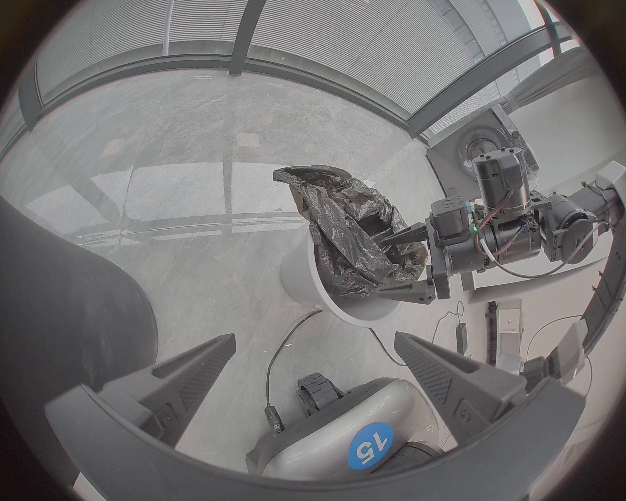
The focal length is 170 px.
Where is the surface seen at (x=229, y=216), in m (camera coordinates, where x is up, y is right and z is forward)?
(0.094, -0.222, 0.423)

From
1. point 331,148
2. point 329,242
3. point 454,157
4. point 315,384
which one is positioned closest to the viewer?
point 329,242

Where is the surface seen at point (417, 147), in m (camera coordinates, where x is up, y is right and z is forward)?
(0.948, 0.956, 1.229)

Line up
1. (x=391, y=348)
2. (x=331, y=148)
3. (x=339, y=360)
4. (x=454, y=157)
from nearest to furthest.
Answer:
1. (x=339, y=360)
2. (x=391, y=348)
3. (x=331, y=148)
4. (x=454, y=157)

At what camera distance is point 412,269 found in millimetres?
260

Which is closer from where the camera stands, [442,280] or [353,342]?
[442,280]

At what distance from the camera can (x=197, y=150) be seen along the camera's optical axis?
0.413 metres

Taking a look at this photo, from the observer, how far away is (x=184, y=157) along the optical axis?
1.282ft

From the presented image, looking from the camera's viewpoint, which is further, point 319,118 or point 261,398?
point 319,118

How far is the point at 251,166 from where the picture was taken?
0.484 metres

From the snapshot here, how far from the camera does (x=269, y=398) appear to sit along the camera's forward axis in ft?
1.149

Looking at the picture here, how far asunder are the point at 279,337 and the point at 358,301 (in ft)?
0.765

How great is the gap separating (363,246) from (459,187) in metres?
1.500

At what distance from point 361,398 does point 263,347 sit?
255 mm

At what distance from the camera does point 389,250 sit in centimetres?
30.7

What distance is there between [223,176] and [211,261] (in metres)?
0.252

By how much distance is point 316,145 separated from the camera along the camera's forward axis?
0.632 meters

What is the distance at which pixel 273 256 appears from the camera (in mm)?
452

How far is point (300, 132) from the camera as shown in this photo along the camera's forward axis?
0.612m

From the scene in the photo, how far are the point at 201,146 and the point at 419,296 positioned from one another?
0.657 meters

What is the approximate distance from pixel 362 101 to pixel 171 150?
1.210 metres

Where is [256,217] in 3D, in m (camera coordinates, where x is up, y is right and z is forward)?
(0.095, -0.155, 0.456)

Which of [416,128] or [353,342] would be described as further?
[416,128]
